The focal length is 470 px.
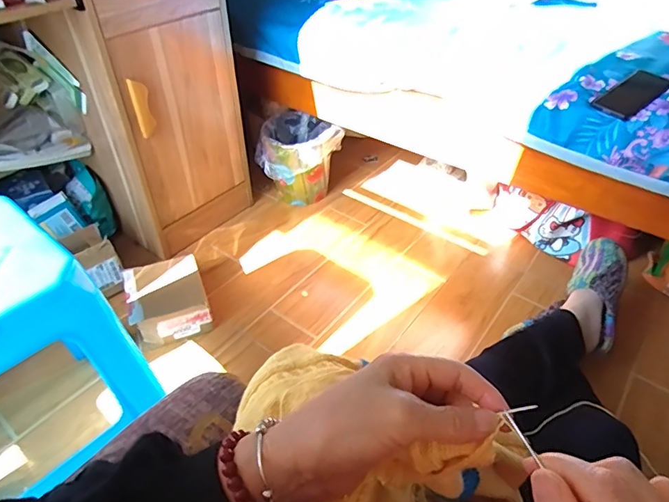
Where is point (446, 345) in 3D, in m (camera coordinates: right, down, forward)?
(0.261, 0.221, 1.089)

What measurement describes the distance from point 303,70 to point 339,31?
140 millimetres

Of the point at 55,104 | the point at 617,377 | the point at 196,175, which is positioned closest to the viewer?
the point at 617,377

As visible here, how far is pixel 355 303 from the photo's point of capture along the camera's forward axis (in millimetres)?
1189

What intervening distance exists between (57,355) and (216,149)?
65.0cm

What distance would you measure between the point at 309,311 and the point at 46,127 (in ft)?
2.467

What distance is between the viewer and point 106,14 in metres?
0.918

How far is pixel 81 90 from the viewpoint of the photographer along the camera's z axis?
107.4 centimetres

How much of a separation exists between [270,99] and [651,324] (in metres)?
1.293

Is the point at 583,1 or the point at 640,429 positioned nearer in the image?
the point at 640,429

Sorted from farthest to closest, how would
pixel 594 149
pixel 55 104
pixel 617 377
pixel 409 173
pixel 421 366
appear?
1. pixel 409 173
2. pixel 55 104
3. pixel 617 377
4. pixel 594 149
5. pixel 421 366

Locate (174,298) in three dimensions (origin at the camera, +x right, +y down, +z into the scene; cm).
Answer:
(-36.0, 10.7, 106.9)

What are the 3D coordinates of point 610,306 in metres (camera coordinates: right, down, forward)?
(0.571, 0.113, 0.952)

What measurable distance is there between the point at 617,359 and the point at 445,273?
44.4 centimetres

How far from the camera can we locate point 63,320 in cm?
59.3

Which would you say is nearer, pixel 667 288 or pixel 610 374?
pixel 610 374

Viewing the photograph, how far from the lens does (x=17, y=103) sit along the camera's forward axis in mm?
1073

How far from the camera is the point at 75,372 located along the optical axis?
1.052 meters

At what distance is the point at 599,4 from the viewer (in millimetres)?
1318

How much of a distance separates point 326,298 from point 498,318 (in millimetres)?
432

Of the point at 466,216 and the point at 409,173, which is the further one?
the point at 409,173

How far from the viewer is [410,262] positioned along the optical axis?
130.5 centimetres

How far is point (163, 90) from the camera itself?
1.081m
